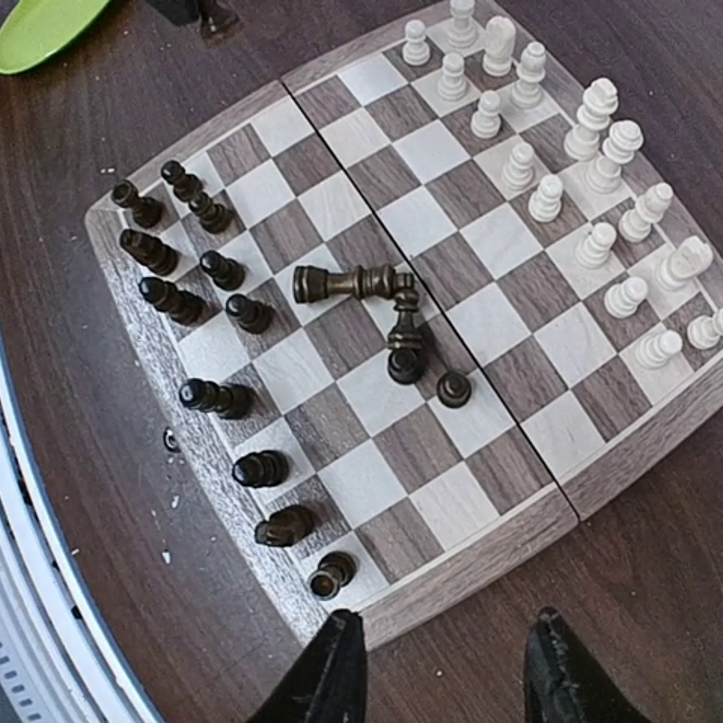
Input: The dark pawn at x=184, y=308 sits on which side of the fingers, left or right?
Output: The answer is left.
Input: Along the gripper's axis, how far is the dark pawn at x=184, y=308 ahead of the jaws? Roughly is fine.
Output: Roughly 15 cm ahead of the tips.
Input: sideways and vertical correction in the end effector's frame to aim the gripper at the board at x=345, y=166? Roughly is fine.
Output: It's 5 cm left and 8 cm up in the gripper's frame.
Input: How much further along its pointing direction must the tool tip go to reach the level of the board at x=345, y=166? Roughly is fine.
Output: Around 20 cm to go.
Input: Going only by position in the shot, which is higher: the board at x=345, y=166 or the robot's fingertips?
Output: In the shot, the board at x=345, y=166 appears higher than the robot's fingertips.
